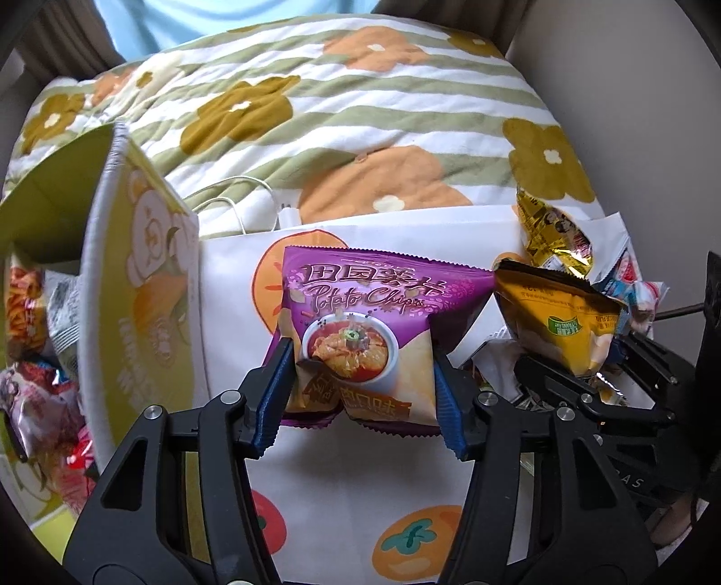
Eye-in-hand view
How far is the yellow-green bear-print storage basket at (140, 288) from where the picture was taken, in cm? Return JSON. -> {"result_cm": 11}
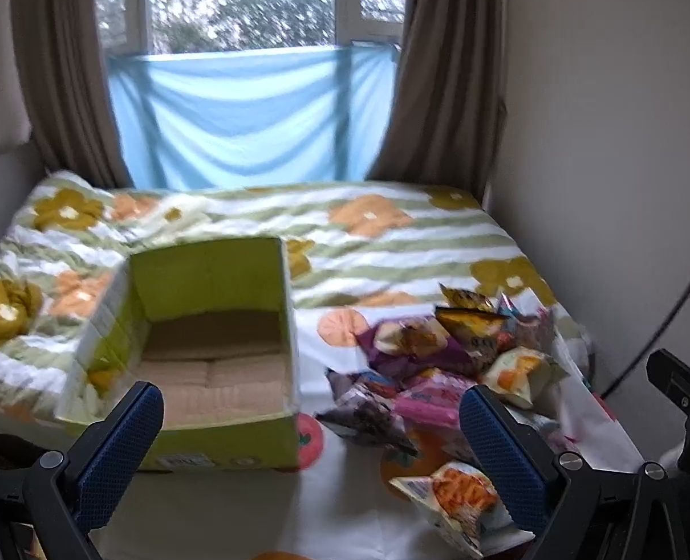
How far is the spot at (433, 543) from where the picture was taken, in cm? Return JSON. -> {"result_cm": 29}
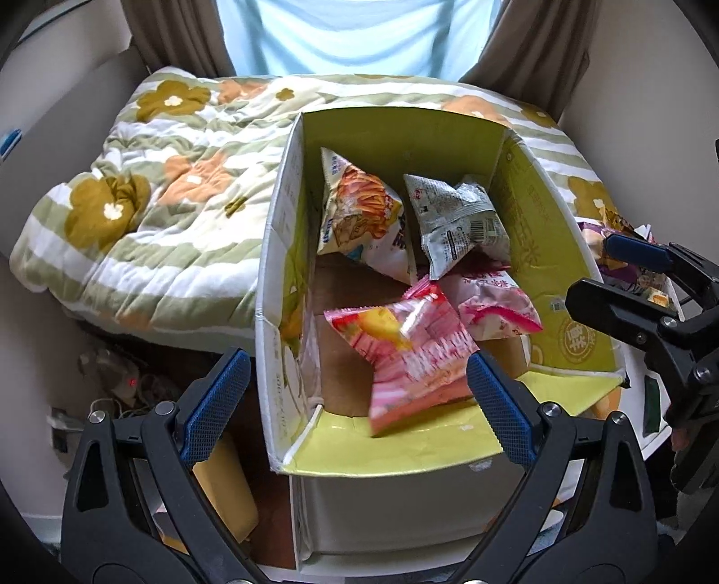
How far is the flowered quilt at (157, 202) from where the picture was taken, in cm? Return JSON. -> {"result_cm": 59}
